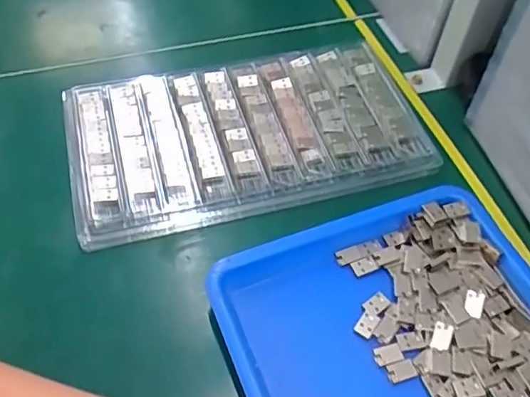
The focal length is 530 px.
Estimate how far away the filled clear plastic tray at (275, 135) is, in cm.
45.6
